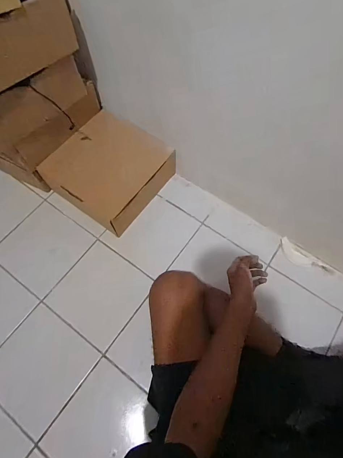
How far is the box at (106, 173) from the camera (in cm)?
74.0
